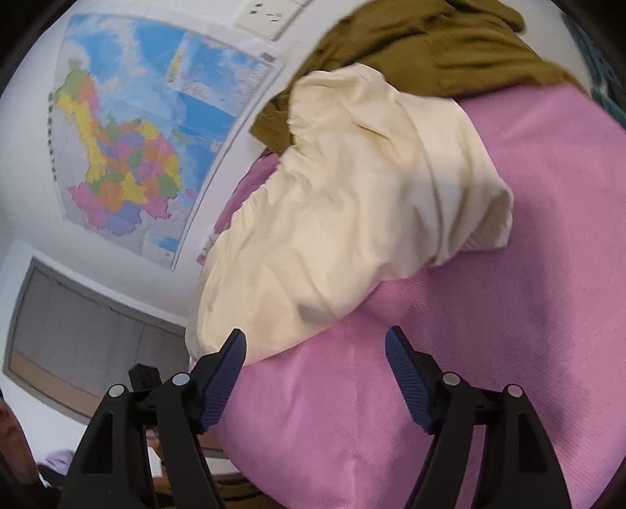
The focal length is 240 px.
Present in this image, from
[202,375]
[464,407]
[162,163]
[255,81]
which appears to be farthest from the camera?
[162,163]

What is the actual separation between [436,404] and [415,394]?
1.1 cm

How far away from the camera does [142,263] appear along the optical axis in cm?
88.0

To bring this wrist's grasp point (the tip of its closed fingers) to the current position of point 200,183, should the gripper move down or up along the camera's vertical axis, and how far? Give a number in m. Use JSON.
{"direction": "up", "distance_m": 0.261}

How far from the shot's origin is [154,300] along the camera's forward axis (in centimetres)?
123.7

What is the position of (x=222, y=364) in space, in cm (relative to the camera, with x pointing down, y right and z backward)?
(3.7, -3.7, -8.6)

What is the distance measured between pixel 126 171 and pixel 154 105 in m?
0.239

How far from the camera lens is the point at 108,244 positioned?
0.751m

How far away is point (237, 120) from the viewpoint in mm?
407

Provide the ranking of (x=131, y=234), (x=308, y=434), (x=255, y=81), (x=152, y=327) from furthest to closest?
1. (x=152, y=327)
2. (x=131, y=234)
3. (x=255, y=81)
4. (x=308, y=434)

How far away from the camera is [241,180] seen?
538mm

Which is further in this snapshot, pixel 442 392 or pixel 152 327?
pixel 152 327

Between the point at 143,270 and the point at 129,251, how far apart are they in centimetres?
15.6

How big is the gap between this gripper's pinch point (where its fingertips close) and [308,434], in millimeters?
111

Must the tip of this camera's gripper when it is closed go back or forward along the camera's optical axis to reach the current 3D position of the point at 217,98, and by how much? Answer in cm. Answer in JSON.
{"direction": "forward", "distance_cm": 22.9}

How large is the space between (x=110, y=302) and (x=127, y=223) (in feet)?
3.074

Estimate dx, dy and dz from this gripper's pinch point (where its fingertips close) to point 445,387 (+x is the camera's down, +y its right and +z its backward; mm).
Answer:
(4, 43, 62)

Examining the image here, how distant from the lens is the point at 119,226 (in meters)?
0.664

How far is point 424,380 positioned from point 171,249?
93.4 centimetres

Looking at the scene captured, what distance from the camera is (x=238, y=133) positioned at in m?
0.435

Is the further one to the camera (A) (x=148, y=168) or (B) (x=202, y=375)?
(A) (x=148, y=168)

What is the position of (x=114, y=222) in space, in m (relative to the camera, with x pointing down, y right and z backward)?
(-0.176, -0.735, -0.642)

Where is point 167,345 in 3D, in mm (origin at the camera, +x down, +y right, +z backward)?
(509, -1008, -1362)

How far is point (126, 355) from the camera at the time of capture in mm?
1126

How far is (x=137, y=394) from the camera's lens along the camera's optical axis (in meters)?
0.067

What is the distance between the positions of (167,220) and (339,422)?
2.484 feet

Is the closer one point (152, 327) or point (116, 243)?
point (116, 243)
